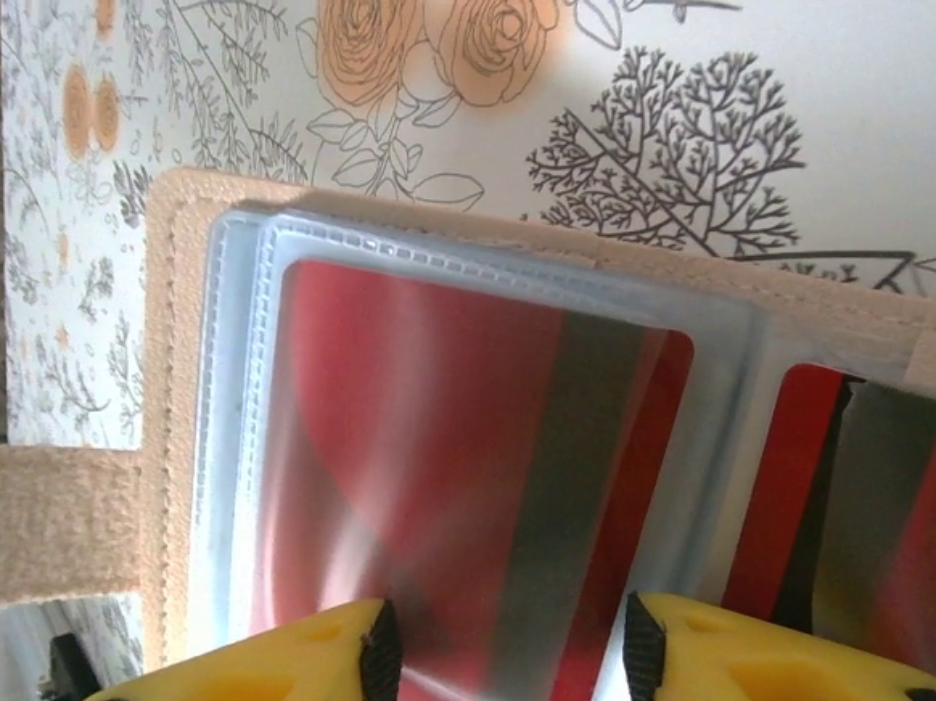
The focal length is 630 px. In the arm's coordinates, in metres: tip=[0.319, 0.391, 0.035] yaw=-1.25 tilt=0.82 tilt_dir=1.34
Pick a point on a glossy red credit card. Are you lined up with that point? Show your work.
Glossy red credit card: at (470, 483)
Where the gripper would land if it went straight down: (514, 624)
Error right in the picture ≈ -0.002 m
Error up in the picture ≈ 0.023 m
Picture right, in the arm's axes = (cos(yaw), sin(yaw)) = (cos(-1.25), sin(-1.25)) = (0.315, -0.949)
Picture up, in the arm's axes = (-sin(yaw), cos(yaw)) = (0.949, 0.315)
Move = error right * picture right + error up * picture up = -0.002 * (0.315, -0.949) + 0.023 * (0.949, 0.315) = (0.021, 0.009) m
Goal = tip + move = (0.319, 0.391) + (0.021, 0.009) = (0.340, 0.400) m
Distance to move = sqrt(0.021^2 + 0.009^2) = 0.023 m
Lined up (within 0.02 m)? 0.023 >= 0.02, so no
